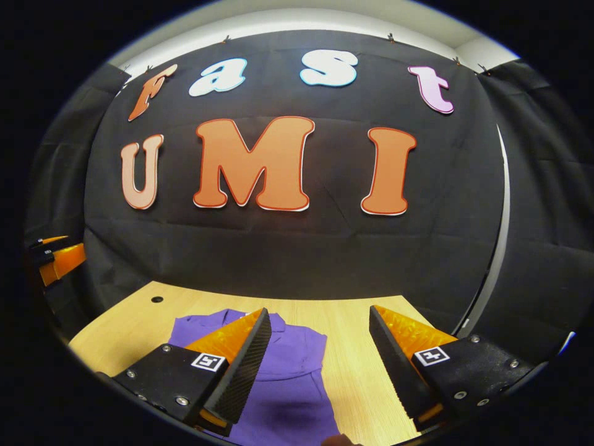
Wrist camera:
<question>The point at 270,352 and the point at 242,290: which of them is farther from the lens?</question>
<answer>the point at 242,290</answer>
<question>Tell me the distance from the viewpoint to the point at 298,248. (Unit: mm)</question>
<answer>605 mm</answer>
<question>Which lies at a shorter distance from the camera: the point at 333,302 or the point at 326,325?</question>
<answer>the point at 326,325</answer>
<question>Please estimate how far the point at 393,330 lies from the point at 242,290. (Unit: mm)</question>
<answer>683 mm</answer>
<question>Between the point at 401,163 and the point at 393,330, what's closest to the camera?</question>
<answer>the point at 393,330</answer>
